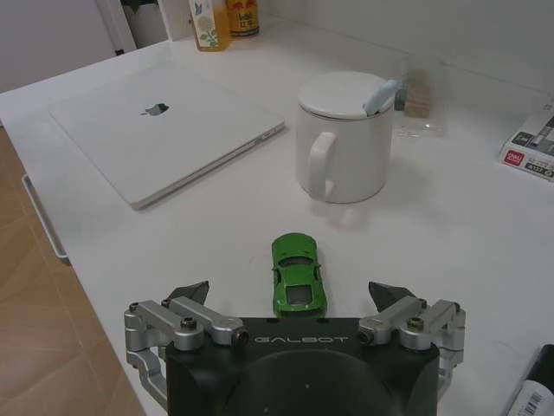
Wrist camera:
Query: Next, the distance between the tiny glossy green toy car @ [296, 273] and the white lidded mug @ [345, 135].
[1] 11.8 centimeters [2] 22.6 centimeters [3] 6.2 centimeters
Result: [1]
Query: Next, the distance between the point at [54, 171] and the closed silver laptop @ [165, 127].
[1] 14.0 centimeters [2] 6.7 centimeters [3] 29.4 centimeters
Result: [1]
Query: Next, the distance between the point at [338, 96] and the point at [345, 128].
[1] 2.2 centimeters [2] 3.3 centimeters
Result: [2]
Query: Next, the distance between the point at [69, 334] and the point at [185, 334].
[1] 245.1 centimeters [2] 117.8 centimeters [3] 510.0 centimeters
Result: [2]
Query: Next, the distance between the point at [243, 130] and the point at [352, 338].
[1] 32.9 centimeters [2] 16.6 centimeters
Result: [1]
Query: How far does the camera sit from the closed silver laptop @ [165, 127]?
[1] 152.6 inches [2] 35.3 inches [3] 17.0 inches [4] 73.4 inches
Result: [3]
